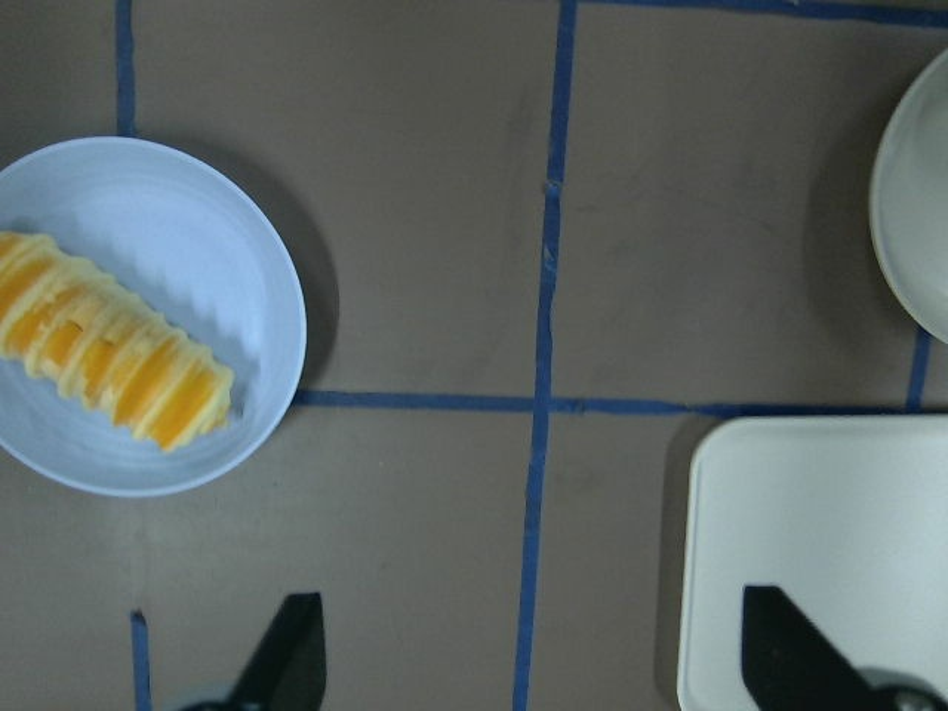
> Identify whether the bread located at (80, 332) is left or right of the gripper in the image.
left
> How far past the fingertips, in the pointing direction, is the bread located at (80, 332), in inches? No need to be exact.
8
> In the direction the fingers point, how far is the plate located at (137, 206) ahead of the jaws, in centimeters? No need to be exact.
24
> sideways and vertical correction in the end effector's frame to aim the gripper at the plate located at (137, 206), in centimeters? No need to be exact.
21 to the left, 12 up
